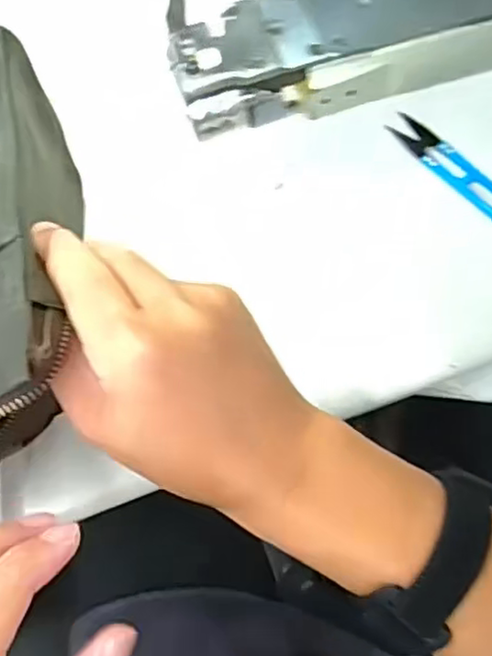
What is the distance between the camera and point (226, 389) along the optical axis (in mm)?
244

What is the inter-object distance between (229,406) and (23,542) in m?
0.084

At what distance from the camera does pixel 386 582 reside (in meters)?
0.259

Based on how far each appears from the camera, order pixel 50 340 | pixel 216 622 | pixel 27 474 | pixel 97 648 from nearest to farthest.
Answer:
1. pixel 97 648
2. pixel 50 340
3. pixel 27 474
4. pixel 216 622

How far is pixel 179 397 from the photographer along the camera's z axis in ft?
0.782

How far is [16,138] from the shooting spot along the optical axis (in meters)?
0.287

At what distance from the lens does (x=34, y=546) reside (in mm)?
220

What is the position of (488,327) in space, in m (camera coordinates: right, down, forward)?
(0.151, 0.000, 0.405)

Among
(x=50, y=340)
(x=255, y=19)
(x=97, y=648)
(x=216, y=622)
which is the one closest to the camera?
(x=97, y=648)

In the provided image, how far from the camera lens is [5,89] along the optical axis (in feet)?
0.983

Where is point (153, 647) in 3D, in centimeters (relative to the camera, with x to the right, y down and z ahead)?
(-5.8, 20.3, 41.5)

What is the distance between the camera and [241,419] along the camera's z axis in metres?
0.247

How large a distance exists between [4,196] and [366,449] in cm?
17.9

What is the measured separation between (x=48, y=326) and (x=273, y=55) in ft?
0.496

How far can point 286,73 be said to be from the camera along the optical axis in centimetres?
29.1

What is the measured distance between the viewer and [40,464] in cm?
37.2

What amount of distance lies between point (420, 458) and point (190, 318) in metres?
0.421

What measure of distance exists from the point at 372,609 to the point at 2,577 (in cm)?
15.0

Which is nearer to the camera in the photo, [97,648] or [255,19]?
[97,648]

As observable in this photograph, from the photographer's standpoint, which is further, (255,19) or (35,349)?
(255,19)

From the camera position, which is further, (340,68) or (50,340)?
(340,68)

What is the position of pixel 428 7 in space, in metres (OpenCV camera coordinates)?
(0.083, -0.145, 0.300)
